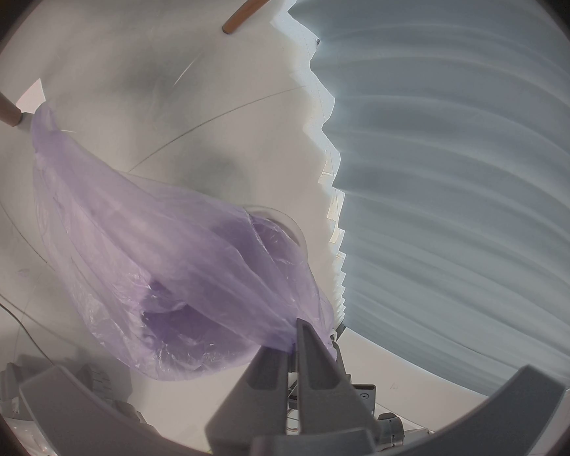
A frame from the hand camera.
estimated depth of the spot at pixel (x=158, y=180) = 26.3 centimetres.
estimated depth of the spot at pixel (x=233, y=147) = 34.5 centimetres.
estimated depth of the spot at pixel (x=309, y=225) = 65.3 centimetres.
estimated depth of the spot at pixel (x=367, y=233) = 66.2 centimetres.
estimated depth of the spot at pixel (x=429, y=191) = 40.6 centimetres.
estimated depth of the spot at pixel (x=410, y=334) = 92.1 centimetres.
